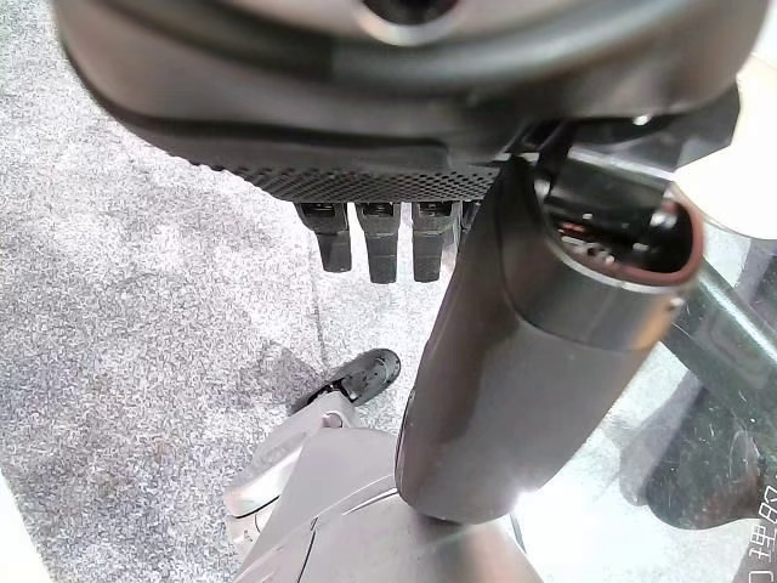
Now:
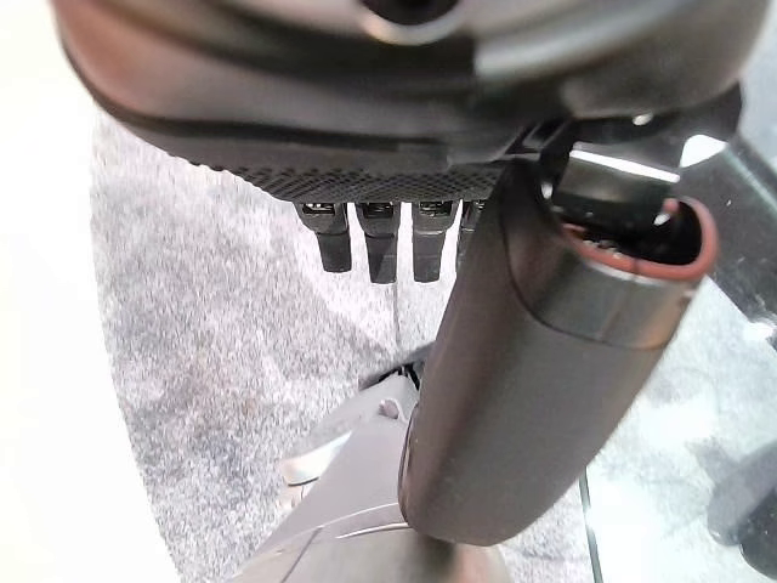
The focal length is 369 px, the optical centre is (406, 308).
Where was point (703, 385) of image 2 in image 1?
hidden
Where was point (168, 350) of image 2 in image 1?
[57, 402]
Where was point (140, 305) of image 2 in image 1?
[19, 354]
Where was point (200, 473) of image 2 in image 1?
[111, 535]
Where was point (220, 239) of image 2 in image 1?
[112, 270]
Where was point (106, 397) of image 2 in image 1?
out of view
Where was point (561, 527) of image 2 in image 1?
hidden
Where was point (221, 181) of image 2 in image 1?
[109, 208]
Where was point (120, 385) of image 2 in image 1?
[2, 450]
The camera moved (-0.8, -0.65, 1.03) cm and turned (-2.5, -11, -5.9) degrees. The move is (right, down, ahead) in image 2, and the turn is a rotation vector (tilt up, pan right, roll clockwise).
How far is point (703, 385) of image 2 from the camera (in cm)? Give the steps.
Same point in image 1: hidden, so can't triangulate
Depth by eye: about 54.2 cm
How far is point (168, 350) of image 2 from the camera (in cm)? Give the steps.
Same point in image 1: (57, 402)
Lens distortion: small
Corrected for the turn = (57, 402) rotated by (2.5, 11, 5.9) degrees = (168, 346)
Shift in y = 346 - 350 = -4 px, too small to triangulate
Depth by eye: about 56.3 cm
